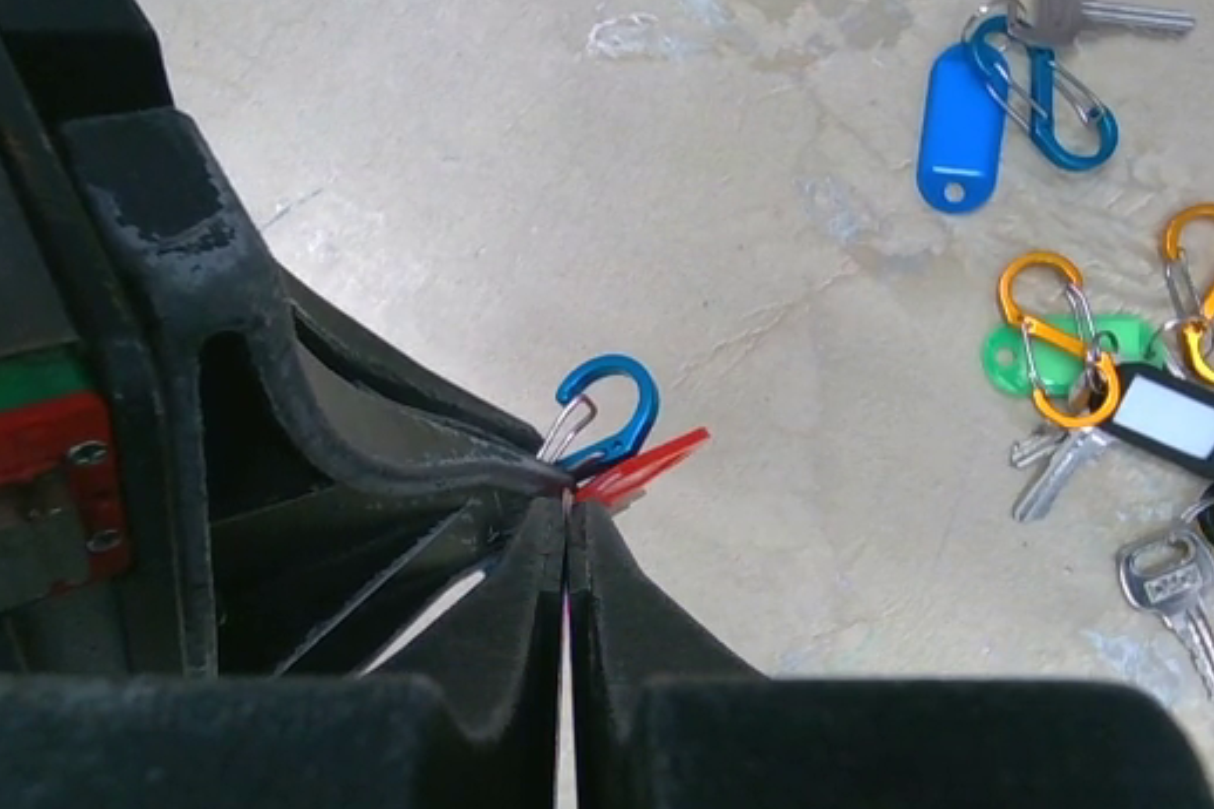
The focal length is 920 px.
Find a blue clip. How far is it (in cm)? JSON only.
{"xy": [1051, 78], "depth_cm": 25.4}
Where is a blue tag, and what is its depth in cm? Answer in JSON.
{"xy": [962, 113], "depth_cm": 26.0}
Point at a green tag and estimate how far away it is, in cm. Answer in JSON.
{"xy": [1128, 336], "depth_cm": 25.7}
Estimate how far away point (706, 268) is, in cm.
26.9
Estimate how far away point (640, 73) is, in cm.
27.0
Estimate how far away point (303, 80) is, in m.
0.278
